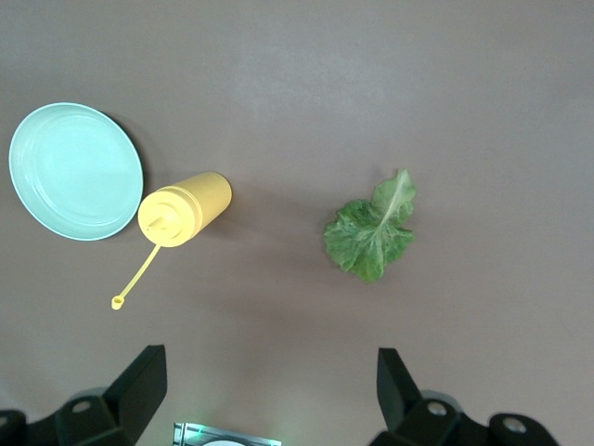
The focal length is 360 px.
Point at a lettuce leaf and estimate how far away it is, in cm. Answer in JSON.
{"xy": [366, 239], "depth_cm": 52.2}
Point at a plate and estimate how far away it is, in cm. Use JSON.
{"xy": [72, 160], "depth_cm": 53.0}
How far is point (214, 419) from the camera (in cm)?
64.1
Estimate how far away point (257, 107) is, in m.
0.50
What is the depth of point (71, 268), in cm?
58.2
